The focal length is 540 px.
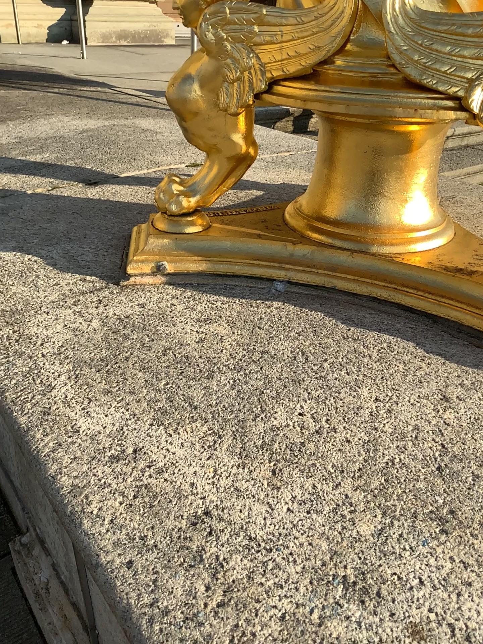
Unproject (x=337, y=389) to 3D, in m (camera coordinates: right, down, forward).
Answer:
(0.12, 0.10, 0.69)

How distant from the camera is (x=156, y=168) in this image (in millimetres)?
1573

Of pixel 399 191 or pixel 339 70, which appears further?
pixel 399 191

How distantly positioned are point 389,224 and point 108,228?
1.94ft

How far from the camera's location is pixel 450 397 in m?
0.68

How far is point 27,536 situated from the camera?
168 cm

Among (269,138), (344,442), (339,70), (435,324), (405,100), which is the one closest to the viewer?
(344,442)

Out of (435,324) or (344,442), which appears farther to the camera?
(435,324)

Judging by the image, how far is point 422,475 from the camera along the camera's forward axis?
569mm

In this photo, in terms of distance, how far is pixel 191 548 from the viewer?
49 centimetres

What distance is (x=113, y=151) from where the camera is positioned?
1.74 m

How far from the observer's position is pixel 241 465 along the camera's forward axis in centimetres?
57

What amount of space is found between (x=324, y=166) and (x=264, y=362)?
0.42m

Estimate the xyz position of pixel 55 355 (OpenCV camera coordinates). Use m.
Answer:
(-0.26, 0.06, 0.75)

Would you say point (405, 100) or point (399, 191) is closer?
point (405, 100)

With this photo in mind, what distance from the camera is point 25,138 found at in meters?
1.87

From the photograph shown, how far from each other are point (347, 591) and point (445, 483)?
0.17m

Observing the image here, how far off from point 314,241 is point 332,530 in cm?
55

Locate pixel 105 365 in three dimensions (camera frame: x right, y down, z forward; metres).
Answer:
(-0.18, 0.07, 0.73)

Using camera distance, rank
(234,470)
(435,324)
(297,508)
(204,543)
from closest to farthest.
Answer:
(204,543) → (297,508) → (234,470) → (435,324)

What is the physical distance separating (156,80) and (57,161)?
6.57ft

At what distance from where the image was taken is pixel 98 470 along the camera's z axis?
0.57 meters

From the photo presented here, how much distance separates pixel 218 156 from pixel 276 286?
0.82ft
